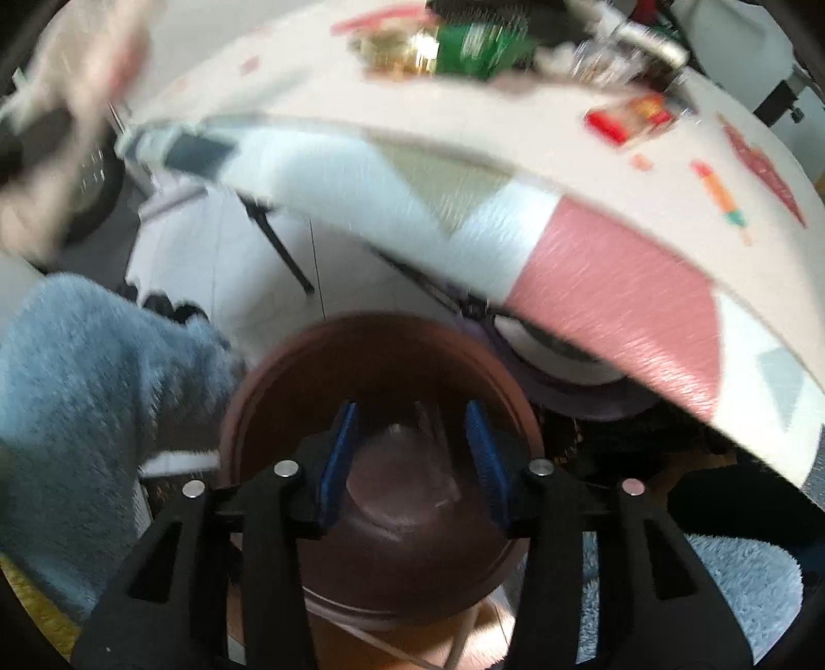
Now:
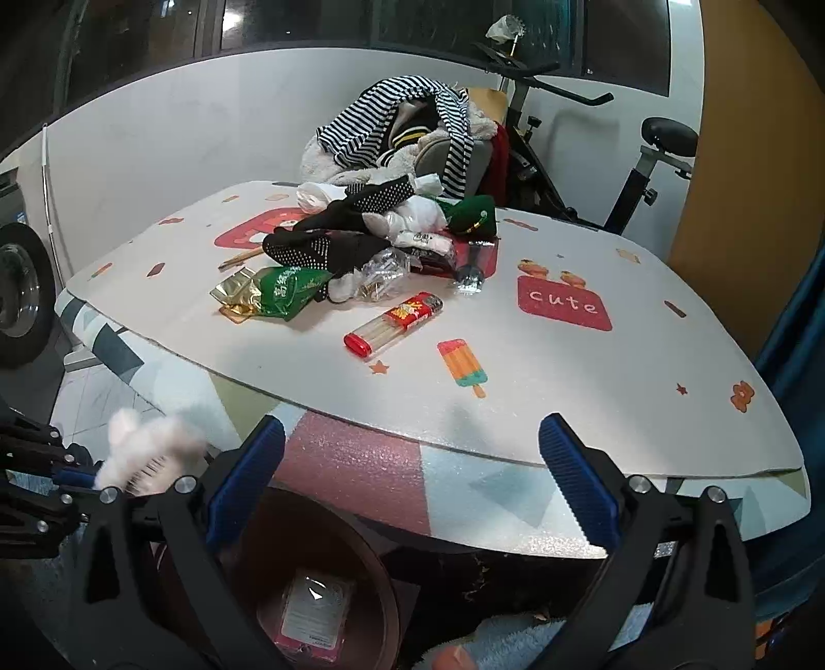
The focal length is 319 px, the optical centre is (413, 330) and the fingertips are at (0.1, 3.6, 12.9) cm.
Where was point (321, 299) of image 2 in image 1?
[523, 70]
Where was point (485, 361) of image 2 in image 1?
[739, 202]
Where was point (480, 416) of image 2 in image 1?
[754, 269]
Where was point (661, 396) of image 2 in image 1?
out of view
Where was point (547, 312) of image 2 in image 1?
[761, 177]
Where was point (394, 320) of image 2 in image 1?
[638, 113]
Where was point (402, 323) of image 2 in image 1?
[652, 120]
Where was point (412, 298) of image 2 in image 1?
[645, 98]
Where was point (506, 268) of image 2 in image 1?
[707, 113]
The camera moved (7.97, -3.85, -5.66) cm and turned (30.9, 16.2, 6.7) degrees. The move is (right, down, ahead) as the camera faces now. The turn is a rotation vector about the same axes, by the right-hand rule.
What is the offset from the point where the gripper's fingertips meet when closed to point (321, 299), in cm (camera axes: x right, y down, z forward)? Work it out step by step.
In image 1: (523, 70)
Lens distortion: too large to triangulate
Depth by eye: about 25.8 cm
Right of the camera: about -7.7 cm
Down from the camera: about -2.6 cm
From the fingertips = (right, down, depth) - fingertips = (-7.7, -2.6, 25.8) - (0.1, 3.6, 12.9) = (-7.8, -6.2, 12.9) cm
Between the fingers? no
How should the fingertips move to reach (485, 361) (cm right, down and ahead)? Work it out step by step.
In image 1: (739, 202)
Lens distortion: too large to triangulate
Depth by eye: about 20.9 cm
Right of the camera = (x - centre x) * depth / focal length = (485 - 413) * 20.9 / 319 = 4.7 cm
Down from the camera = (y - centre y) * depth / focal length = (361 - 330) * 20.9 / 319 = 2.0 cm
From the fingertips = (right, down, depth) - fingertips = (4.7, 2.0, 20.9) - (0.1, 3.6, 12.9) = (4.6, -1.6, 8.0) cm
Between the fingers? no
